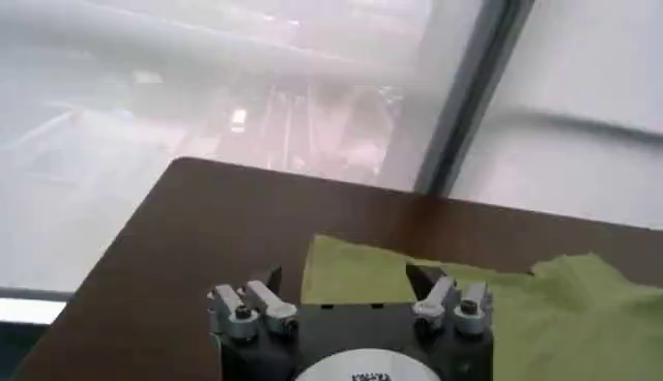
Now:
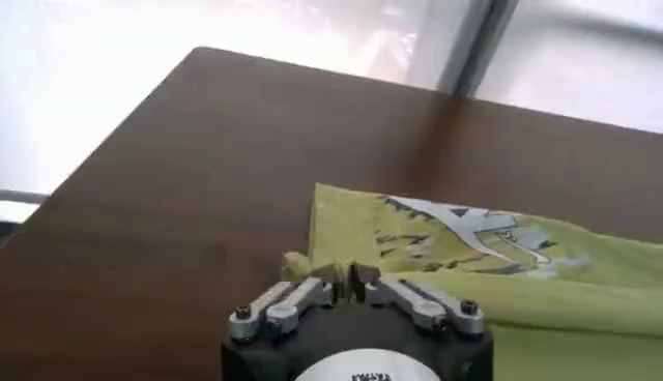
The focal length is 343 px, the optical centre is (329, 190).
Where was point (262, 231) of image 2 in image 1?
out of view
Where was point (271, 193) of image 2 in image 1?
out of view
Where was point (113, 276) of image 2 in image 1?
out of view
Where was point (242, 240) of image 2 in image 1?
out of view
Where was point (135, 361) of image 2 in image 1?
out of view
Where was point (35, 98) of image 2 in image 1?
out of view
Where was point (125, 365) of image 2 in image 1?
out of view
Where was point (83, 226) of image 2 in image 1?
out of view
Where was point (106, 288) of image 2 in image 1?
out of view
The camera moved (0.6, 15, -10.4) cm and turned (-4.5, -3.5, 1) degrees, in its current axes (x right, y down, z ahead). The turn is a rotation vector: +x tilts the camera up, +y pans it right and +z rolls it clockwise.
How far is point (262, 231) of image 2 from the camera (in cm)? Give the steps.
Same point in image 1: out of view, so can't triangulate
Depth ≈ 29.5 cm
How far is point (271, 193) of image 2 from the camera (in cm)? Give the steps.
Same point in image 1: out of view, so can't triangulate
Depth ≈ 33.4 cm
